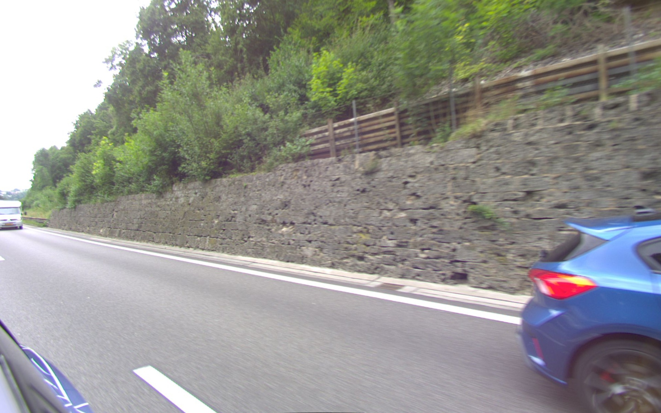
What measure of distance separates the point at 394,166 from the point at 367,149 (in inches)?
75.1

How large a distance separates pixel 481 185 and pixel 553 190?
1124 mm

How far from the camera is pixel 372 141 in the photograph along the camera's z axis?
921cm

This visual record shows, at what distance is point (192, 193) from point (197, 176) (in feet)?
2.73

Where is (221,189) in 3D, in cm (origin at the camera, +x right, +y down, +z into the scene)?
(-374, -54, 1232)

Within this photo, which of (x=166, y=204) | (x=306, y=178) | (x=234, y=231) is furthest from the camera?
(x=166, y=204)

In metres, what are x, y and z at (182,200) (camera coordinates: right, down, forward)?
(-5.90, -0.18, 14.18)

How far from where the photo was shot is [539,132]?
19.2 feet

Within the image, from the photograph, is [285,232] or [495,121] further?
[285,232]

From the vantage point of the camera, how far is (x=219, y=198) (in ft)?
40.4

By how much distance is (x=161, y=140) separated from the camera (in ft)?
49.1

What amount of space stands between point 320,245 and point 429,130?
12.3 feet

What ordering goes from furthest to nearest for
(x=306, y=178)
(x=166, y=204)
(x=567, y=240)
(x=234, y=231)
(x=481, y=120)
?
1. (x=166, y=204)
2. (x=234, y=231)
3. (x=306, y=178)
4. (x=481, y=120)
5. (x=567, y=240)

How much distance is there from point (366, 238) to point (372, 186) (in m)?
1.20

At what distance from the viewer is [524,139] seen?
6005mm

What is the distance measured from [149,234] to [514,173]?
14.8m

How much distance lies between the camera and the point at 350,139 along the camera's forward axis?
31.5 feet

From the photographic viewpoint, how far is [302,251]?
29.0ft

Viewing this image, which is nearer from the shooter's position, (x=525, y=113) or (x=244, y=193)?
(x=525, y=113)

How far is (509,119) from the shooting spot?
6.29m

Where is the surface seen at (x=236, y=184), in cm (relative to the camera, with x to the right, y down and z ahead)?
(-302, -69, 1170)

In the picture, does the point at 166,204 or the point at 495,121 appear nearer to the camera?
the point at 495,121

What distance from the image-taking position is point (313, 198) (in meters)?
9.05
